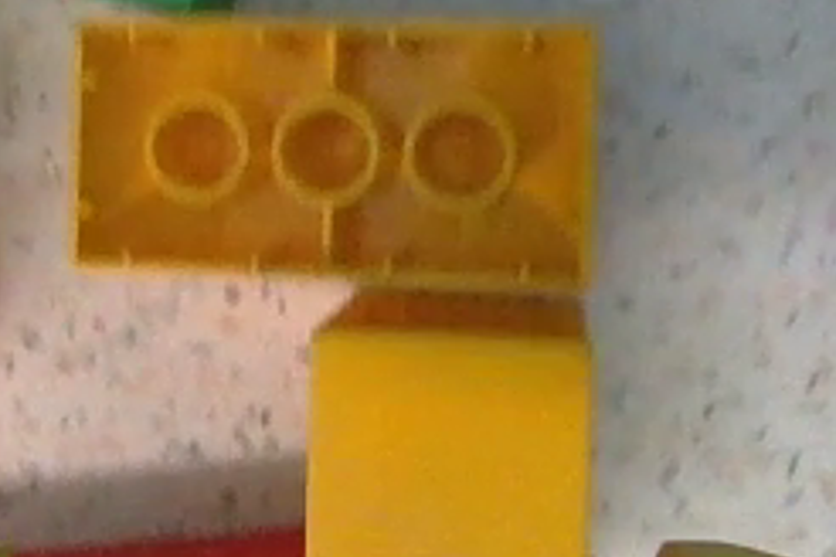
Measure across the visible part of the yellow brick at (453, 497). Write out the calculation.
Real size ≈ 3.2 cm
Edges: (307, 497), (593, 497)
Size in pixels = 593 - 307 = 286 px
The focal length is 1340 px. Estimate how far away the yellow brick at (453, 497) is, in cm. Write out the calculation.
Distance = focal length × real size / size in pixels = 1340 × 3.2 / 286 = 15.0 cm
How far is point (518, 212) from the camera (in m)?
0.162
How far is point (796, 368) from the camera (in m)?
0.172
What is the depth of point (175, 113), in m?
0.165
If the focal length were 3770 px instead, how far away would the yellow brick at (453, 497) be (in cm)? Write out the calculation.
Distance = focal length × real size / size in pixels = 3770 × 3.2 / 286 = 42.2 cm
